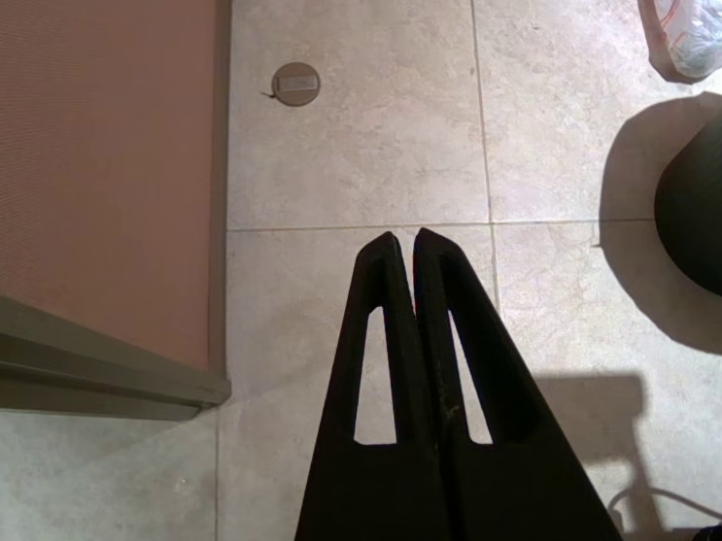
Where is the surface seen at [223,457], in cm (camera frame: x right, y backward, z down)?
(-15.2, -68.3, 20.4)

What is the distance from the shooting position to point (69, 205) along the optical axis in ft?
1.197

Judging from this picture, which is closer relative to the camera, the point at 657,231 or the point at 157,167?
the point at 157,167

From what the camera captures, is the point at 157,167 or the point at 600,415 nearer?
the point at 157,167

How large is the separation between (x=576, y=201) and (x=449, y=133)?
0.168 metres

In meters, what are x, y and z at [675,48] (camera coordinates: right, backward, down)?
(0.373, -0.759, -0.265)

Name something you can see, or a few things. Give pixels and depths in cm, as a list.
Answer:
- bin [720,215]: 60.3 cm

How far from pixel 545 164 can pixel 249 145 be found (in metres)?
0.353

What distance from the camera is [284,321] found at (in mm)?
711

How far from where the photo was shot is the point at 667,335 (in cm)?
69.5

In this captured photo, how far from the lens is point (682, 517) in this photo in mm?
650

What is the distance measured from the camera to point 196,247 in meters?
0.623

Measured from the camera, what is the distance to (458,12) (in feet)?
2.631

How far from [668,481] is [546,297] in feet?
0.744

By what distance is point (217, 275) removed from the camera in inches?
27.29

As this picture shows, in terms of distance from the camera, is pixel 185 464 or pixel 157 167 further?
pixel 185 464

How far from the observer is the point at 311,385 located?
697 mm

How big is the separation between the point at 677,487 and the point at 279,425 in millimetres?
424
